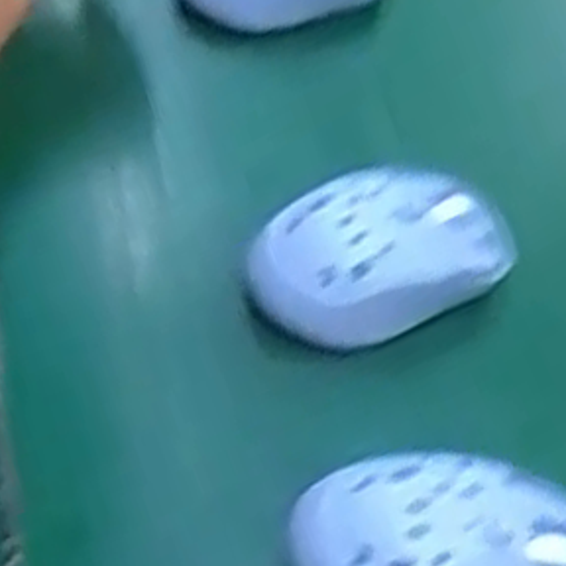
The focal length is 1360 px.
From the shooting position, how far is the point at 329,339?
1.663ft

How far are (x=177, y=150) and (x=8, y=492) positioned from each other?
178 mm

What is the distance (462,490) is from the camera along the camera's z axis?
1.445 feet

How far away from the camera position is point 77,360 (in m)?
0.506

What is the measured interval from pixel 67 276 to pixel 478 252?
0.518 feet

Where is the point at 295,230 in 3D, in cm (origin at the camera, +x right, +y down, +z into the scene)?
(0.5, -1.9, 50.6)

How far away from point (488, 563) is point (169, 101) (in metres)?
0.270

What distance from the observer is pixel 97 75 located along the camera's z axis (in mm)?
606

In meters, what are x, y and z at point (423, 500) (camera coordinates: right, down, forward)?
(0.045, 0.069, 0.436)

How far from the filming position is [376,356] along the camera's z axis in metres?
0.521

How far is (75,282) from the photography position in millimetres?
524

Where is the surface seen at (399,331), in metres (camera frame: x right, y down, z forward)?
(0.044, 0.018, 0.513)

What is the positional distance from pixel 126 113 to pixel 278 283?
0.134 m

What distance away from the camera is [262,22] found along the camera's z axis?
0.615 meters

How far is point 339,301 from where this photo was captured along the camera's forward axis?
49.5cm

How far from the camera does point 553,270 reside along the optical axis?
32.01 inches

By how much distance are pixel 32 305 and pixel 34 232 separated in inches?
1.52

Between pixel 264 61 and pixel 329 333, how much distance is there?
0.574 ft
